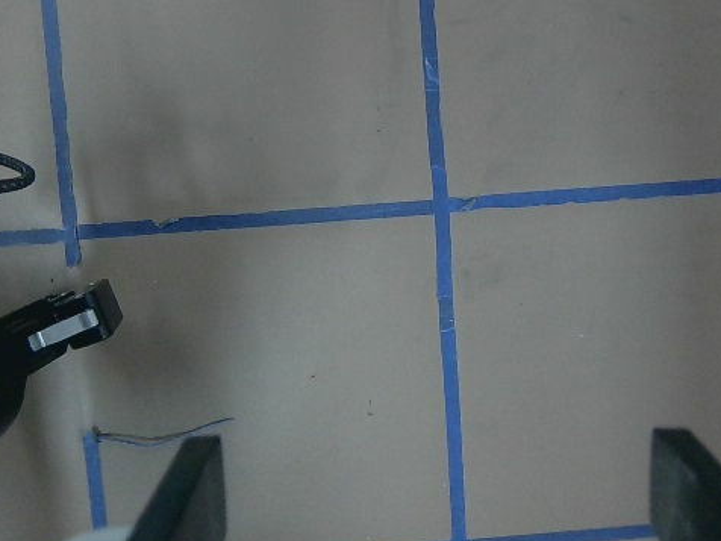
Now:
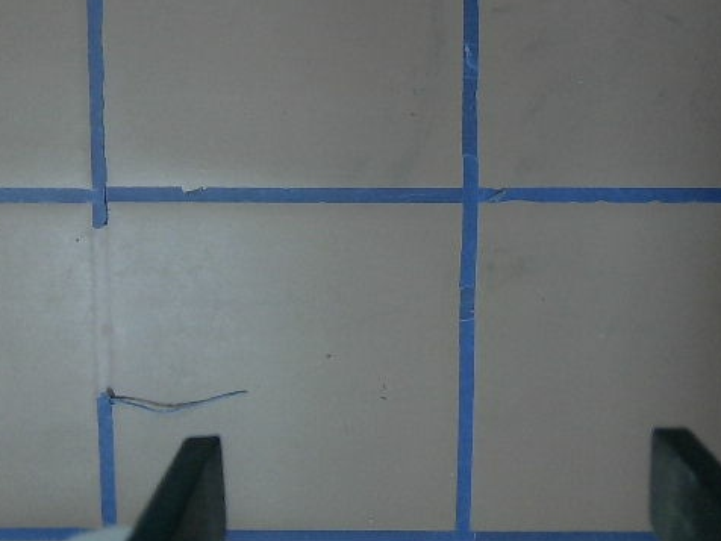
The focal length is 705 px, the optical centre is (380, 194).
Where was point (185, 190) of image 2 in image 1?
[158, 222]
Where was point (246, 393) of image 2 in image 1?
[232, 420]
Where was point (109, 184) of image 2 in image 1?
[80, 222]
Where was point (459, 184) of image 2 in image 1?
[429, 195]
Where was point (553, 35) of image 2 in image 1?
[510, 43]
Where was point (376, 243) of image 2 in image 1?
[351, 260]
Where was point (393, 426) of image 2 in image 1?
[382, 442]
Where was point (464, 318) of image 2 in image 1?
[444, 329]
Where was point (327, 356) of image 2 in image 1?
[312, 377]
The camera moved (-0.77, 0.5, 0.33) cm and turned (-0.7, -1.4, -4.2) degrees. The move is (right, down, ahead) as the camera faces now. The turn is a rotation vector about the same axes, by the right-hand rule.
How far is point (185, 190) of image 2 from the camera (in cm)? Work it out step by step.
Same point in image 1: (158, 222)
Lens distortion: small
Without the rotation = (158, 222) rotated by (0.7, 1.4, 4.2) degrees = (176, 198)
Shift in x = 176 - 185 = -9 px, too small to triangulate
Depth ~ 46.8 cm
